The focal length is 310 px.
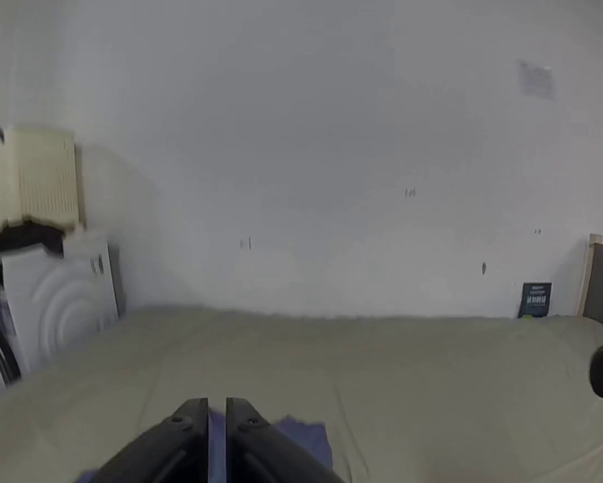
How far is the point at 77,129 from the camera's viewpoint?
1.188m

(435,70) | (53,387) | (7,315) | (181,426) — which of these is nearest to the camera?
(181,426)

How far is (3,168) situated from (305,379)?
4.275 feet

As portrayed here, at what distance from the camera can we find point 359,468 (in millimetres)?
427

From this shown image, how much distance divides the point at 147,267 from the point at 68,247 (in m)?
0.432

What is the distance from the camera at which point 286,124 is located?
1138mm

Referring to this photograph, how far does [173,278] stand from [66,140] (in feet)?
2.655

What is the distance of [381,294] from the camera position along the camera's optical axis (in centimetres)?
122.0

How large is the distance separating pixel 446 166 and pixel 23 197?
1.612 metres

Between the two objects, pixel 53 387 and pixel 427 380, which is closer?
pixel 53 387

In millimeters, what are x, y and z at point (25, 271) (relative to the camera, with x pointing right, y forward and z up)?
(-822, 683, -79)

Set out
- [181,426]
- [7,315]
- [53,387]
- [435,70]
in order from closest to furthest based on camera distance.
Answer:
[181,426], [53,387], [7,315], [435,70]

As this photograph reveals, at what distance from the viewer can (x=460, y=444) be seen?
475mm

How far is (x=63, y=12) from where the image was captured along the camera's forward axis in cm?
107.3

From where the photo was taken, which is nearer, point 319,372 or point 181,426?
point 181,426

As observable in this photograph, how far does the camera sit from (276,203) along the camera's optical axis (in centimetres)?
119.0

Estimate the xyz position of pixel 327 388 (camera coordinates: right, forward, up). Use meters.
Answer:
(0.070, 0.644, -0.318)

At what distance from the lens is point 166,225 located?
1239mm

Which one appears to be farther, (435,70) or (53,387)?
(435,70)

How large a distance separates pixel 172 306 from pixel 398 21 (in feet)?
4.583

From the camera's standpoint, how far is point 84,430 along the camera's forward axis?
0.399m

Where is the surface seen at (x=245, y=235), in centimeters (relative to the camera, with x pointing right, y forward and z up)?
(-21.9, 122.0, 2.6)

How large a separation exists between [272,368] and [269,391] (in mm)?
93
